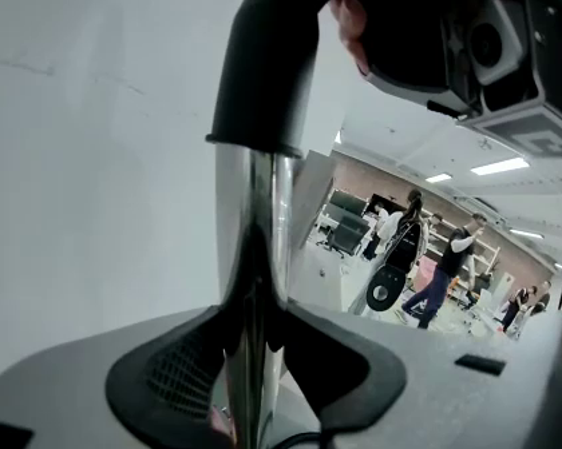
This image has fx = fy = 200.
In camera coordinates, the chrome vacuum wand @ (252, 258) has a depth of 8.6 centimeters.
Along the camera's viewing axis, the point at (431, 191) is 554.5 centimeters out.
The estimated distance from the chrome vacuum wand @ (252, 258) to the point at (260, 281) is 1.1 centimeters.
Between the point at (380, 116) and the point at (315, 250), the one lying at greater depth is the point at (380, 116).
